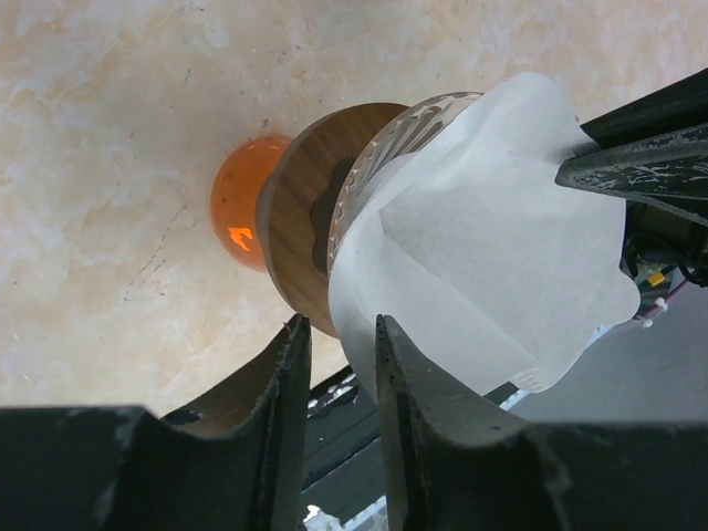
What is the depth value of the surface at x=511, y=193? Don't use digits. Fifteen centimetres.
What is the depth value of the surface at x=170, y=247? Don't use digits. Thirty centimetres.
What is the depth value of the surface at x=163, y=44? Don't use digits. Twenty-seven centimetres.
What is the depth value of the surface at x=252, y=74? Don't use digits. Thirty centimetres.
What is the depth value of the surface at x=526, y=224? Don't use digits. Sixteen centimetres.
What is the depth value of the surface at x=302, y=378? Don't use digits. Twelve centimetres.
